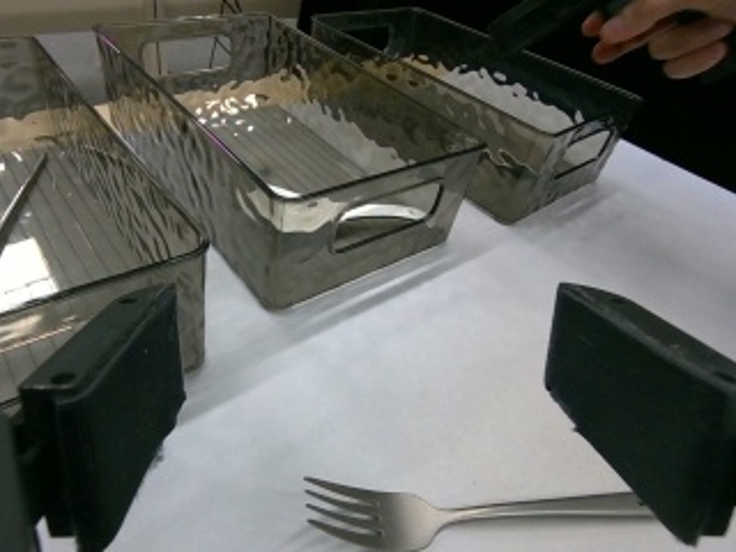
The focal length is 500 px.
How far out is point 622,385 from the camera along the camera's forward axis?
8.3cm

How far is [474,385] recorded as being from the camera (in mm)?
269

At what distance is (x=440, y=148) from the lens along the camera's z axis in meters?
0.338

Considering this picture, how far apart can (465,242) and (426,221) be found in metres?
0.056

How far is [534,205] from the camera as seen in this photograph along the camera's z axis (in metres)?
0.400

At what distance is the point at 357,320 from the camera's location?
28.6 centimetres

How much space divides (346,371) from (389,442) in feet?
0.142

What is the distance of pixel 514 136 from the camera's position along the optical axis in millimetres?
359

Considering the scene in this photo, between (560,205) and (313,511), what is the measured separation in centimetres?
32.8

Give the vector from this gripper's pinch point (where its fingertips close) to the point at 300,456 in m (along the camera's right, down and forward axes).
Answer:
(-0.030, 0.072, 0.105)

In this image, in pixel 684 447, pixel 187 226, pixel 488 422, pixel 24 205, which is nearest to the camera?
pixel 684 447

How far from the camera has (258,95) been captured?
0.465 m

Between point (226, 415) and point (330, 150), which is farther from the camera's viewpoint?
point (330, 150)

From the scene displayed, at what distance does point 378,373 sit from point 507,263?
143 millimetres

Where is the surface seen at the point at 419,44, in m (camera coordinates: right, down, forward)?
(0.057, -0.258, 0.563)

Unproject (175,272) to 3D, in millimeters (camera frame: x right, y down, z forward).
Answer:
(-74, -1, 188)

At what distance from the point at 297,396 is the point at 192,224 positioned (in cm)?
9.7

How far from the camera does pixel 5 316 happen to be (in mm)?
149

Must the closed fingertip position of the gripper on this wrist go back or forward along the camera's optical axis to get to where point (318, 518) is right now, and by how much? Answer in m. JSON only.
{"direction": "forward", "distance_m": 0.087}

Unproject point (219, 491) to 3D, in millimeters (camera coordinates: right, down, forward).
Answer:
(-61, 88, 200)

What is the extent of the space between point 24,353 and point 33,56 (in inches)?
8.80

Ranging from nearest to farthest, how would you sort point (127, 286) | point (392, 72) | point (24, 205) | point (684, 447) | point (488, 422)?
point (684, 447) < point (127, 286) < point (488, 422) < point (24, 205) < point (392, 72)

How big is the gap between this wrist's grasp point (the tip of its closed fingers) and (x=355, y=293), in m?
0.188

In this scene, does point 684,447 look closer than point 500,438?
Yes

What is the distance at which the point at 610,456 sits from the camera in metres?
0.087

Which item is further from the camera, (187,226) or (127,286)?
(187,226)

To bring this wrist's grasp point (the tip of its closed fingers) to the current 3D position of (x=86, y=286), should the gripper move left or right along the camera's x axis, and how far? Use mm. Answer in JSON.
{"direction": "left", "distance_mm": 98}
